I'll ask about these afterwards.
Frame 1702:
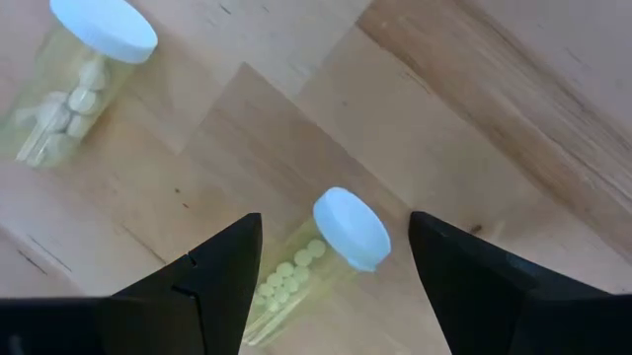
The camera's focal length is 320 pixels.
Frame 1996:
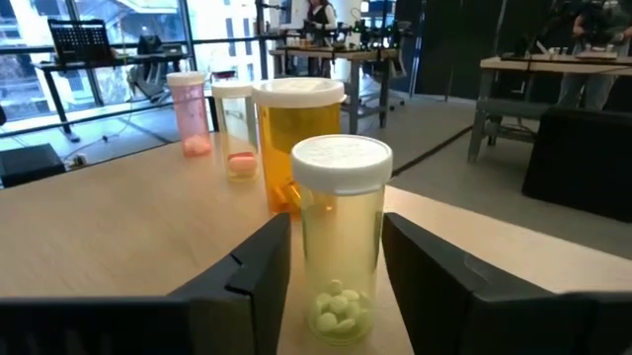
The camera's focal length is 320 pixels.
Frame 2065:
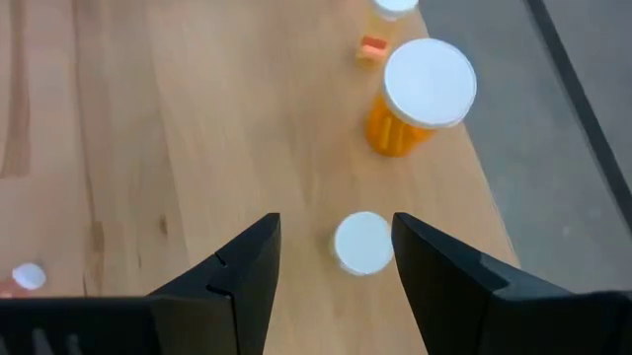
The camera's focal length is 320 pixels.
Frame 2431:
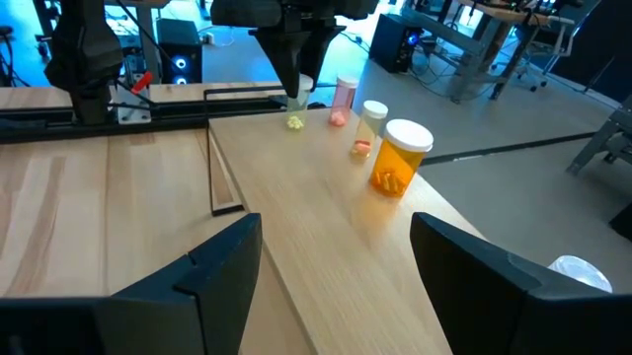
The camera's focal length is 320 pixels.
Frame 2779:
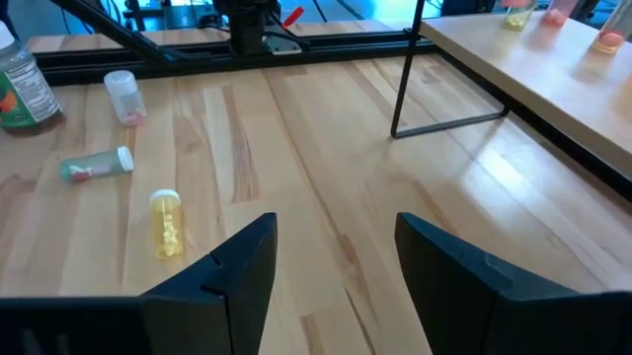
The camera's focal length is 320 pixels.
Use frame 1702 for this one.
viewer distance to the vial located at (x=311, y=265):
5 in
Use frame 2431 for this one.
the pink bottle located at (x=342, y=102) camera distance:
16 in
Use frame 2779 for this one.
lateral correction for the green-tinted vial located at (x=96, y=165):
9 in left
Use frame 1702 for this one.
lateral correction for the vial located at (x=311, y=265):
left
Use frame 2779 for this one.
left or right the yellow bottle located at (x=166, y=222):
left
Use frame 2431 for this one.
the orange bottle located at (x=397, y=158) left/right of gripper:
right
